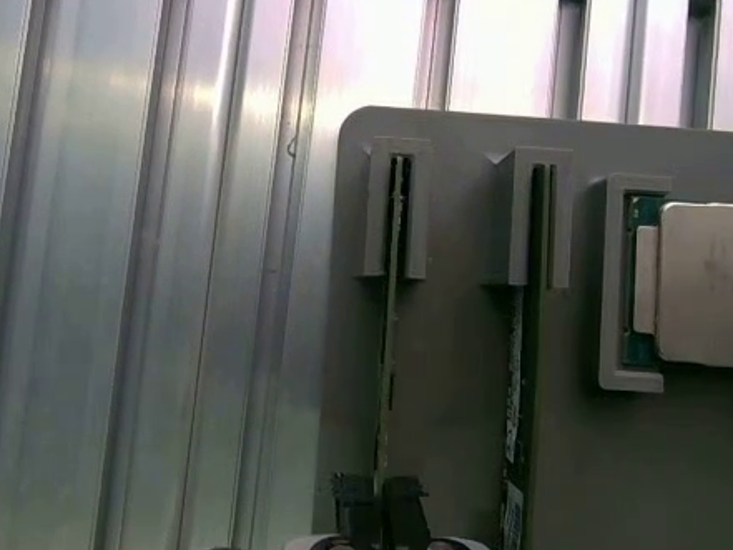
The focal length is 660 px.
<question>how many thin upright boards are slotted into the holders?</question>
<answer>two</answer>
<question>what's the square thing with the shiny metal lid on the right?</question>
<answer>a computer processor</answer>
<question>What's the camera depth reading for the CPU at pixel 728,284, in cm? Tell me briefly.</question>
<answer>It's roughly 17.5 cm from the lens.</answer>
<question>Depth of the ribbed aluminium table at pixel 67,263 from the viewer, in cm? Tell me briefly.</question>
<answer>About 18.9 cm.</answer>
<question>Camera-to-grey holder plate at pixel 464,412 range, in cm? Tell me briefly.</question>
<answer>18.4 cm.</answer>
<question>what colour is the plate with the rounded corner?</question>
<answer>the plate is grey.</answer>
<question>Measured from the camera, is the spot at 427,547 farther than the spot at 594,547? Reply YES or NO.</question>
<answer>NO</answer>
